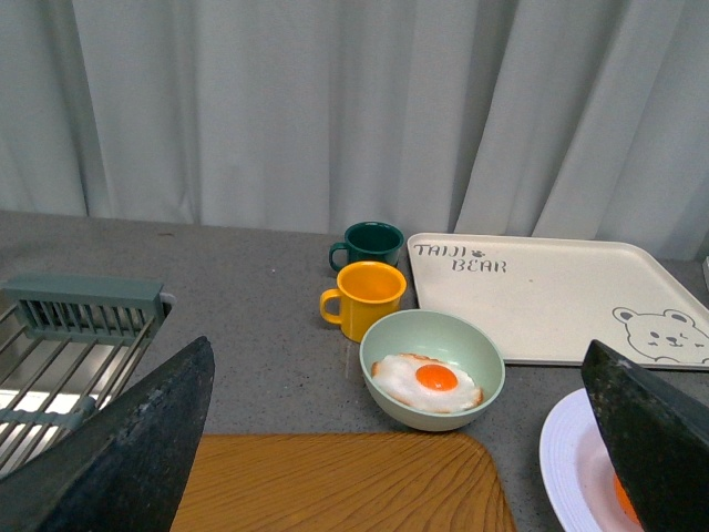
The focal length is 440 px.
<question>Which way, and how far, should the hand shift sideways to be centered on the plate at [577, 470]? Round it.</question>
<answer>Right 0.17m.</answer>
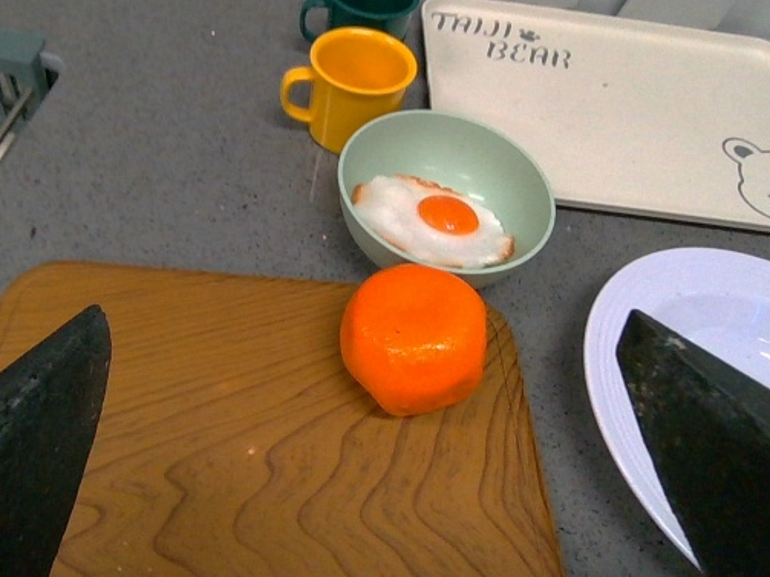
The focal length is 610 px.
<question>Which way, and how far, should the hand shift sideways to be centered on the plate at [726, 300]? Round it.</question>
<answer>Right 0.25m.</answer>
